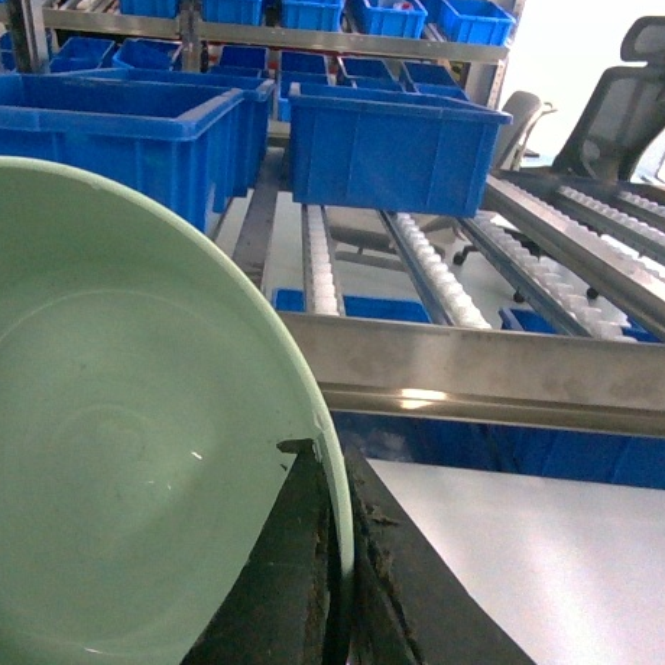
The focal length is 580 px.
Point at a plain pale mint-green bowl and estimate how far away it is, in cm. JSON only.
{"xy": [54, 393], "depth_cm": 13.3}
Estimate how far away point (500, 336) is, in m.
0.512
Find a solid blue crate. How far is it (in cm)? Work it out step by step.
Position in the image: (346, 130)
Opposite edges: (291, 142), (490, 159)
Apparent size = sqrt((490 - 291)^2 + (159 - 142)^2) = 200 px
Real size ≈ 33.2 cm
Distance = focal length * real size / apparent size = 580 * 33.2 / 200 = 96.3 cm
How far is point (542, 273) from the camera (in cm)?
76.5
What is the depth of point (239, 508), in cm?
12.0
